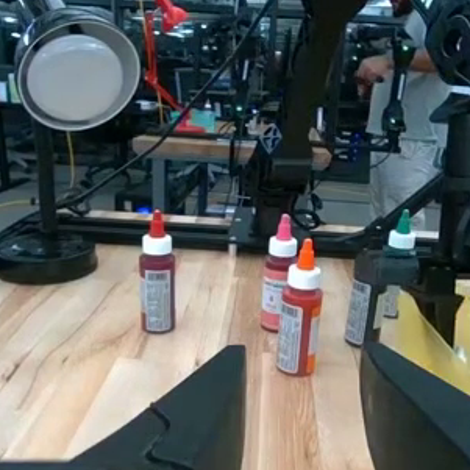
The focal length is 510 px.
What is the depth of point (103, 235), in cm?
76.7
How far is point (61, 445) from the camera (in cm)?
34.4
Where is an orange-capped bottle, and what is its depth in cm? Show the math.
Location: (300, 294)
Opposite edges: (293, 373), (308, 240)
Apparent size = sqrt((308 - 293)^2 + (373 - 240)^2) = 134 px
True size ≈ 11.8 cm
Depth = focal length * true size / apparent size = 510 * 11.8 / 134 = 44.9 cm
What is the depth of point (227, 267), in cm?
69.4
